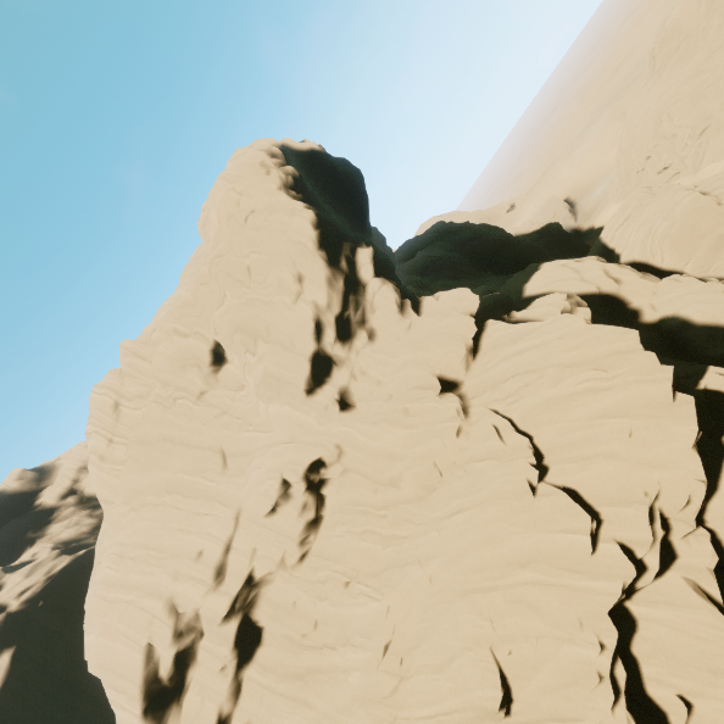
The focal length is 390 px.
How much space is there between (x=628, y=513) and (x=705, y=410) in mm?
5870

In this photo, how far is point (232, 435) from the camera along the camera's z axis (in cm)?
2874

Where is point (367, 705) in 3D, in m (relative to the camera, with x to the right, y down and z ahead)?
(0.24, 17.66, 20.65)

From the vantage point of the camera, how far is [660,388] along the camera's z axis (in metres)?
16.1

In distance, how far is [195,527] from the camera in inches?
1036

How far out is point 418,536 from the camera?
69.2ft

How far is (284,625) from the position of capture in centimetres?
2537

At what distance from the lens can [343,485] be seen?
2467 centimetres

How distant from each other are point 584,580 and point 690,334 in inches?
704

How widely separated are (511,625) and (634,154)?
66009mm

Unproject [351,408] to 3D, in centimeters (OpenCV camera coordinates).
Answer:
(-69, 285, 2434)

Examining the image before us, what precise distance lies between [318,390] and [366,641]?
13.7 metres

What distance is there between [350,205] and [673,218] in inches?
1065

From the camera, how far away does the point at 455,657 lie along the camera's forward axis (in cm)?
1693

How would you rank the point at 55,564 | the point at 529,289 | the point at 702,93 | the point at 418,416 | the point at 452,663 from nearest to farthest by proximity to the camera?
the point at 452,663 → the point at 418,416 → the point at 529,289 → the point at 702,93 → the point at 55,564

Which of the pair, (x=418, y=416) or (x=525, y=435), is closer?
(x=525, y=435)

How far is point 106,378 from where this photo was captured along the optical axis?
35.6 metres

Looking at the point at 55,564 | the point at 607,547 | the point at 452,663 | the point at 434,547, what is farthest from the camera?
the point at 55,564

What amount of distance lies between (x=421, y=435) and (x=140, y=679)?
23.3 m

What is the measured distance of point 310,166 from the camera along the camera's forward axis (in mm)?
30406

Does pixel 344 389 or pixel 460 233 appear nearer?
pixel 344 389

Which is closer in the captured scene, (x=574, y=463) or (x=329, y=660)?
(x=574, y=463)

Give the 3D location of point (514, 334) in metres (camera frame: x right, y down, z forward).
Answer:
(8.36, -1.57, 21.65)
